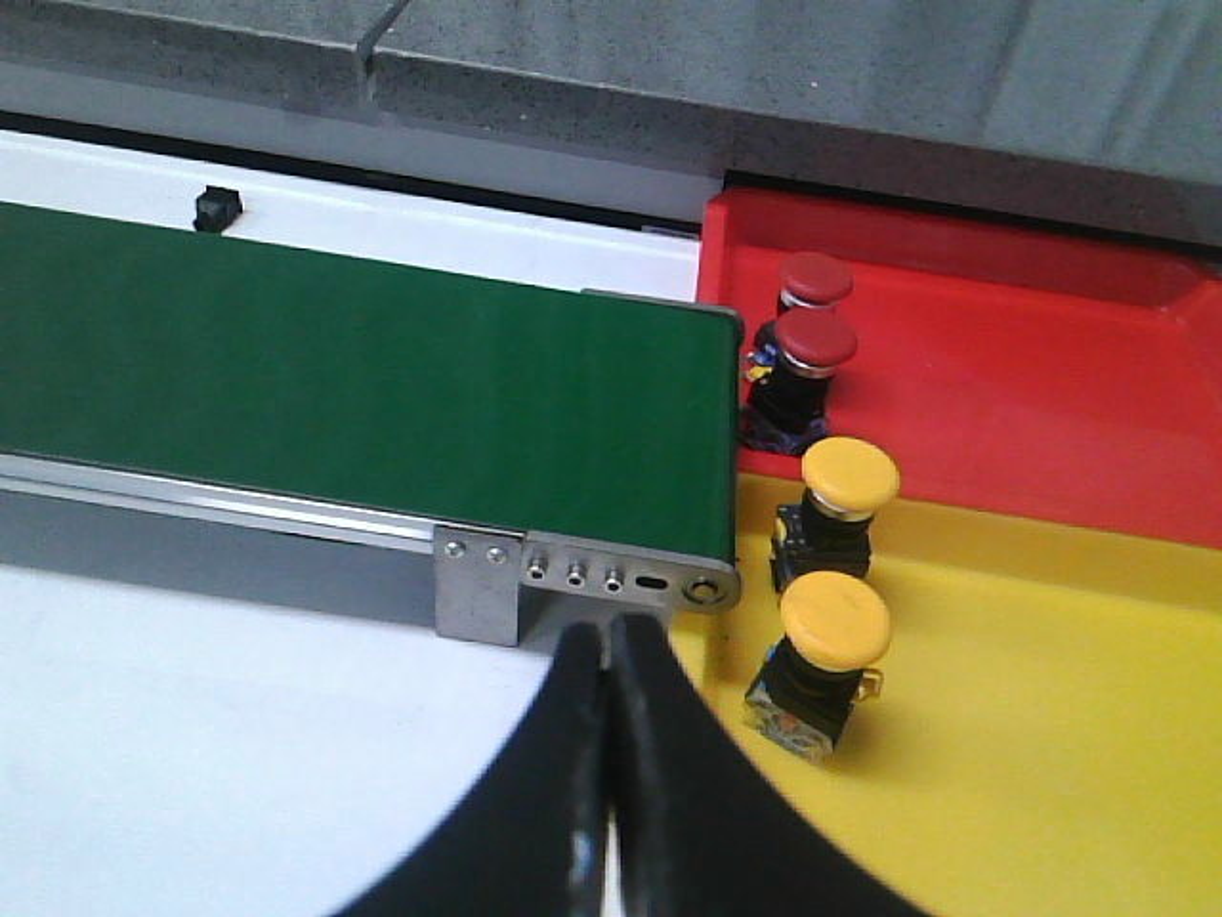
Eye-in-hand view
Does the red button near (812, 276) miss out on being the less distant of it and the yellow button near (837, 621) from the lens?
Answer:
yes
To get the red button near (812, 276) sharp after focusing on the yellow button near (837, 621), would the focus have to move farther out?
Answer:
yes
